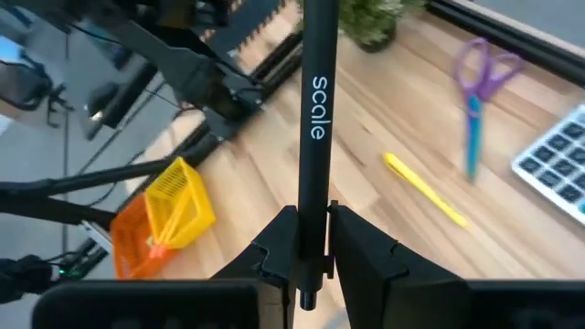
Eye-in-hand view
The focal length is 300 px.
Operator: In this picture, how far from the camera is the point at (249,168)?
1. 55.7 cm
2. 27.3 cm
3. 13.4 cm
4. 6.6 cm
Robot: 1.
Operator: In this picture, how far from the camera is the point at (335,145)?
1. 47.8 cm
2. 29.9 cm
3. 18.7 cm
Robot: 1.
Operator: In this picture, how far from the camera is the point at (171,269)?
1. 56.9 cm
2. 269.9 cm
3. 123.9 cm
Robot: 1.
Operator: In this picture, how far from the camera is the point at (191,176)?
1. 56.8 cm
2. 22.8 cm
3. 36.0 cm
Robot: 1.
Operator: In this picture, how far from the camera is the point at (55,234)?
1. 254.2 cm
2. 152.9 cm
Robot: 1.
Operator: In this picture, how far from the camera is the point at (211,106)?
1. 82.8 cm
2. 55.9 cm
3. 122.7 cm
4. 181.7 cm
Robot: 2.
